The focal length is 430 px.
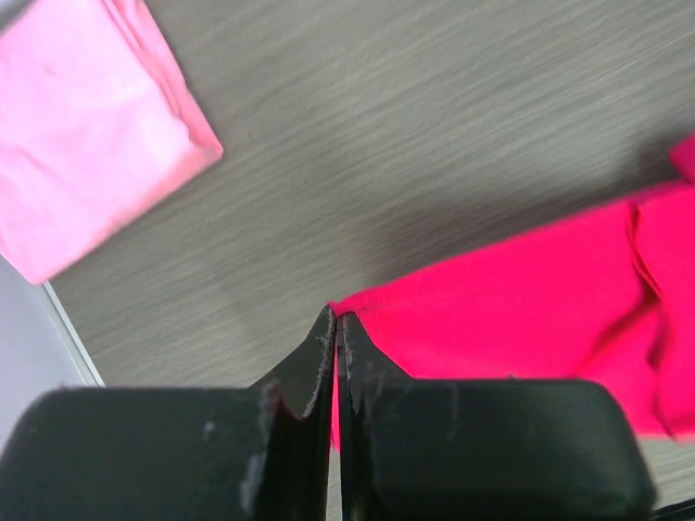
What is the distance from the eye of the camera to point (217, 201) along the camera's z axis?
16.21 inches

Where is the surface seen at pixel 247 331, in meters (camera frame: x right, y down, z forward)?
(-0.102, 0.069, 0.430)

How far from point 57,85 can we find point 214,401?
1.534 feet

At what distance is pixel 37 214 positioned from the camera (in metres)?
0.401

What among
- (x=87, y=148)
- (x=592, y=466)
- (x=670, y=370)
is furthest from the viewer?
(x=87, y=148)

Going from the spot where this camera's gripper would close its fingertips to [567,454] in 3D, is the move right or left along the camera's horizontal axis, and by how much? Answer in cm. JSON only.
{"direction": "right", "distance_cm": 1.9}

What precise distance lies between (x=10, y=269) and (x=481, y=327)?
0.489 meters

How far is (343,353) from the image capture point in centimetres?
10.3

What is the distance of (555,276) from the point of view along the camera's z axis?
35.5 cm

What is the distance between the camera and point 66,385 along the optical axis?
462 millimetres

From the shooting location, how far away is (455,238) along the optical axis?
1.290ft

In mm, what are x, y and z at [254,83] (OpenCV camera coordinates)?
(-86, -166, 390)

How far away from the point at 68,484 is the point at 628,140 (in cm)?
44.1

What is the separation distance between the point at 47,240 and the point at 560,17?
50.6cm

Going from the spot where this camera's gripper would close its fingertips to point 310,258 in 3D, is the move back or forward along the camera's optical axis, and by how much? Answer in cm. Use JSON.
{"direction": "forward", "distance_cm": 26.2}

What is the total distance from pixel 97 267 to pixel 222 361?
16.2 cm

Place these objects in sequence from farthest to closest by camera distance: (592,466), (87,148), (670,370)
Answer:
1. (87,148)
2. (670,370)
3. (592,466)

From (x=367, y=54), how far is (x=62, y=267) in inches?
14.10

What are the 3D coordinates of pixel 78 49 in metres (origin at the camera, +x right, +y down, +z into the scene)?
(-0.239, -0.189, 0.373)

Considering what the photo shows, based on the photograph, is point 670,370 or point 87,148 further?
point 87,148

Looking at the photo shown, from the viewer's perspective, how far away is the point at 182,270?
427 millimetres

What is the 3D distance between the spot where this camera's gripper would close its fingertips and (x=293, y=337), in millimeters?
286

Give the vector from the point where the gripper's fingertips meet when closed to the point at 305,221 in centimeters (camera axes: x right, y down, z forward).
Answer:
(-3.7, -5.7, 25.6)

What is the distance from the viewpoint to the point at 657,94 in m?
0.356

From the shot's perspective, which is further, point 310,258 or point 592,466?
point 310,258

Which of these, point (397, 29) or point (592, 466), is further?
point (397, 29)

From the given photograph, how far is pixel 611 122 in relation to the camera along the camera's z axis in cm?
36.3
